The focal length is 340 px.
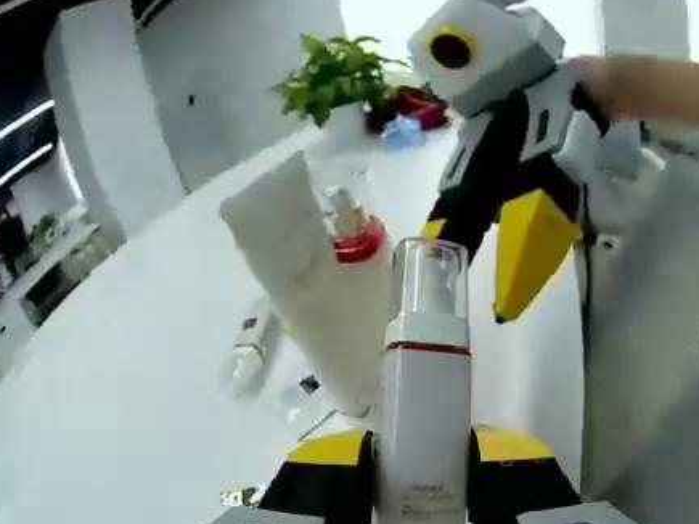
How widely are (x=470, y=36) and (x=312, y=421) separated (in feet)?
0.91

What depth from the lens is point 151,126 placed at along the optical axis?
2291mm

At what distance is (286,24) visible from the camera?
200.2 cm

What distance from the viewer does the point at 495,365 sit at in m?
0.24

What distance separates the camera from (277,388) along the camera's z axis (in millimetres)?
286

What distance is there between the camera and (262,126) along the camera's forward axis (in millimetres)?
2543

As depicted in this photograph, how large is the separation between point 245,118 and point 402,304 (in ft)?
9.38

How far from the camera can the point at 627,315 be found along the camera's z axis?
0.20 m

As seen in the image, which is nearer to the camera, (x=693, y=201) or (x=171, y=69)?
(x=693, y=201)

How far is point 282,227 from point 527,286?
102mm

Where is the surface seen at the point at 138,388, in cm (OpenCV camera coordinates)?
(-26.3, 14.3, 33.6)

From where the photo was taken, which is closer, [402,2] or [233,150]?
[402,2]

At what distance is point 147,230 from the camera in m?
0.95

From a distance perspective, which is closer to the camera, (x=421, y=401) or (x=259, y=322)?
(x=421, y=401)

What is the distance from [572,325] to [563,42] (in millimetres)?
224

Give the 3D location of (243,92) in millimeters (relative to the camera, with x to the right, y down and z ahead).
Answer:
(-896, -1352, 2410)

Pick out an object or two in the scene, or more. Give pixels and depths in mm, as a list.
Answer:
- white counter [134,420]: 294 mm
- small bottle [249,344]: 304 mm
- plant [341,79]: 833 mm
- capped bottle [425,436]: 89 mm
- tube [302,275]: 155 mm

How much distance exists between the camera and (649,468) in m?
0.12
